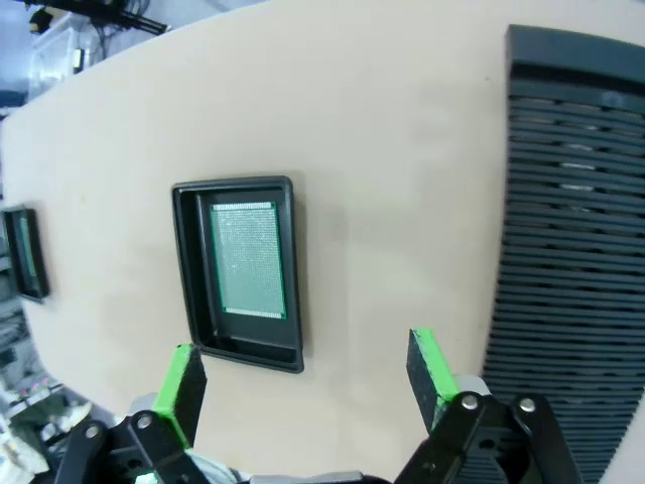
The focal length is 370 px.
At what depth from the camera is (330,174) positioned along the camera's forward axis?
31.9cm

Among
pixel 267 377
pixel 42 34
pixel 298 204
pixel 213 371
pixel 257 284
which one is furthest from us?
pixel 42 34

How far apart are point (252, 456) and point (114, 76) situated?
1.796ft

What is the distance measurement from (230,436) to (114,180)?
1.245ft

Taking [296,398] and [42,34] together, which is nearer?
[296,398]

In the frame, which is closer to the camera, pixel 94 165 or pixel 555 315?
pixel 555 315

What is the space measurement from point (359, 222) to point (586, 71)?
0.23m

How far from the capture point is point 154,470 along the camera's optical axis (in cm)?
7.3

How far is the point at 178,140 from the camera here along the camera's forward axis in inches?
14.49

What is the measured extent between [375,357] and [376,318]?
0.140ft

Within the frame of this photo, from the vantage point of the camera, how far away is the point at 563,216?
0.24 meters

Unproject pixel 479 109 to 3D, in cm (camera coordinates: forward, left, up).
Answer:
(26.1, -12.6, 11.2)

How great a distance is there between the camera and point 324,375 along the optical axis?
0.37 metres

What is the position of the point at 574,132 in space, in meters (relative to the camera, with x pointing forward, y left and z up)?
(0.220, -0.190, 0.088)

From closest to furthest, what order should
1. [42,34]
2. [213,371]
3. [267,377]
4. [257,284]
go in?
[257,284], [267,377], [213,371], [42,34]

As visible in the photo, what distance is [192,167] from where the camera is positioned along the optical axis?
369 mm

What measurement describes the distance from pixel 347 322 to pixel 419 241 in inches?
4.16

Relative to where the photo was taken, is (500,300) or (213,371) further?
(213,371)

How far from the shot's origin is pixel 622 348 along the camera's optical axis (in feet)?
0.78

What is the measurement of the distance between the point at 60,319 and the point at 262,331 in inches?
18.61

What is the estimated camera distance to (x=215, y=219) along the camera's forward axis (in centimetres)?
37.1

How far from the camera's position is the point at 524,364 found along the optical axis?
27.4cm

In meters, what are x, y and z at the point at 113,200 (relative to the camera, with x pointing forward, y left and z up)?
(0.428, 0.277, 0.065)
